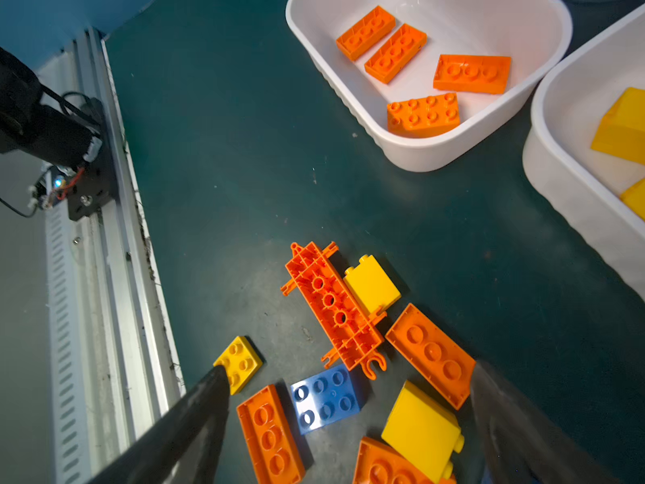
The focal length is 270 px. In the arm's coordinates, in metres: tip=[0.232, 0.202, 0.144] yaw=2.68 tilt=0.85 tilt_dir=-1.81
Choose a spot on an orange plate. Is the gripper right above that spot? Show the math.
Orange plate: pixel (429, 356)
Where the gripper would land: (378, 354)
Error right in the picture ≈ 0.037 m
Error up in the picture ≈ -0.002 m
Picture right, in the arm's axes = (cos(yaw), sin(yaw)) = (cos(2.68), sin(2.68)) = (-0.895, 0.445)
Picture up, in the arm's axes = (-sin(yaw), cos(yaw)) = (-0.445, -0.895)
Move = error right · picture right + error up · picture up = 0.037 · (-0.895, 0.445) + (-0.002) · (-0.445, -0.895) = (-0.032, 0.018) m
Goal = tip + move = (0.232, 0.202) + (-0.032, 0.018) = (0.200, 0.220) m
Length of the move = √((-0.032)² + 0.018²) = 0.037 m
Lined up (within 0.02 m)? 0.037 ≥ 0.02, so no
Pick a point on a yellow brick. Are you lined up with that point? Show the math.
Yellow brick: pixel (419, 432)
Where the gripper would land: (378, 354)
Error right in the picture ≈ 0.025 m
Error up in the picture ≈ -0.041 m
Picture right, in the arm's axes = (cos(yaw), sin(yaw)) = (cos(2.68), sin(2.68)) = (-0.895, 0.445)
Picture up, in the arm's axes = (-sin(yaw), cos(yaw)) = (-0.445, -0.895)
Move = error right · picture right + error up · picture up = 0.025 · (-0.895, 0.445) + (-0.041) · (-0.445, -0.895) = (-0.004, 0.048) m
Goal = tip + move = (0.232, 0.202) + (-0.004, 0.048) = (0.228, 0.250) m
Length of the move = √((-0.004)² + 0.048²) = 0.048 m
Lined up (within 0.02 m)? 0.048 ≥ 0.02, so no
